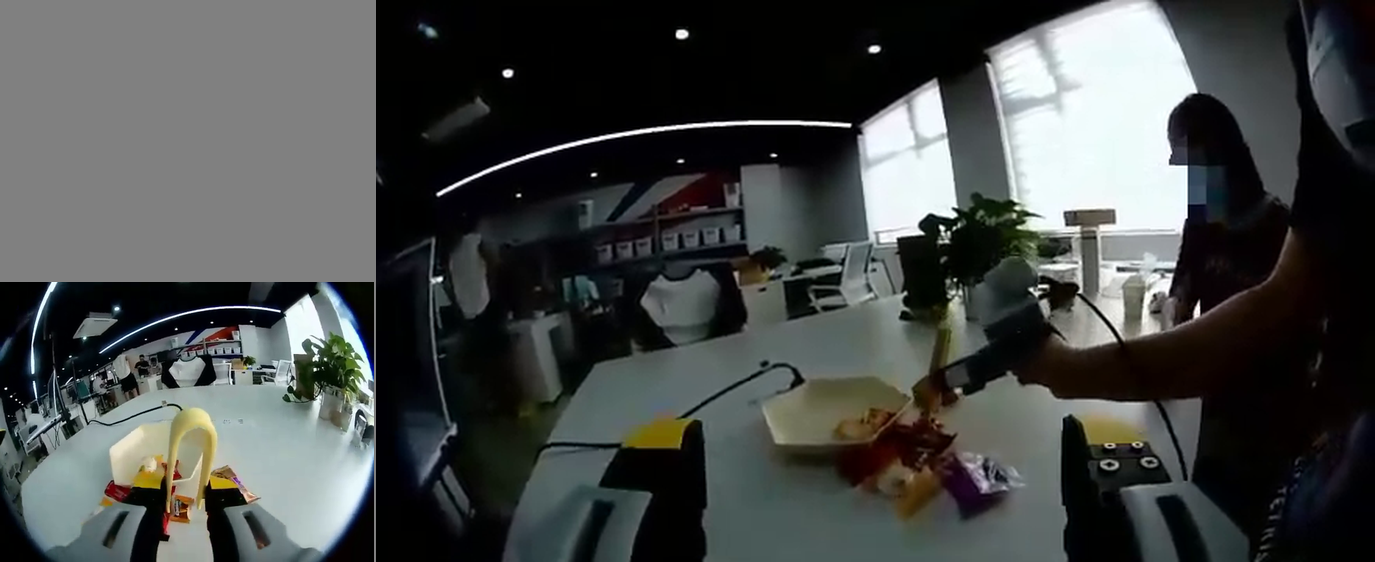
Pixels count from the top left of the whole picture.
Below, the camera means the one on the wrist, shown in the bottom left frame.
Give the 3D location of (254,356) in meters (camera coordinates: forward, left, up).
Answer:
(3.484, -2.521, 2.325)

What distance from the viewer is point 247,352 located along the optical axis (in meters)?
3.524

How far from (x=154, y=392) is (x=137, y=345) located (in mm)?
5343

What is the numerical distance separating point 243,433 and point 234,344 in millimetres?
4745

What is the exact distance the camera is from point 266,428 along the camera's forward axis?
26.8cm

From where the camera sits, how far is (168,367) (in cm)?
100.6

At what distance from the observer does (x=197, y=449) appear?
0.722 feet

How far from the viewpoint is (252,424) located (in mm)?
298

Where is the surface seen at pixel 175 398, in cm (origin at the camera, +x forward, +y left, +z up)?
(64.0, 5.1, 11.7)

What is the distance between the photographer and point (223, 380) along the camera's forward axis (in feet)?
6.766

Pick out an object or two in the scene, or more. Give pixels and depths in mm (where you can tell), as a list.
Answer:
- potted plant (327,369)
- black cable (140,413)
- packets (180,510): 124 mm
- container (132,451): 262 mm

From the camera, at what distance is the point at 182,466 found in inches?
7.64

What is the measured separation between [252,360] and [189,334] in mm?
3262

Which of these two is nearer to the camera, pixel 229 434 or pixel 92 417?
pixel 229 434

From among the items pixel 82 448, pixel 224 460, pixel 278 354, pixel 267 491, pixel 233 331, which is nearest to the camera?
pixel 267 491

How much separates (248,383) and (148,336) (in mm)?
4643

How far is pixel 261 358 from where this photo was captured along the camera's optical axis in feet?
11.255

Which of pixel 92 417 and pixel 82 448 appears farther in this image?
pixel 92 417
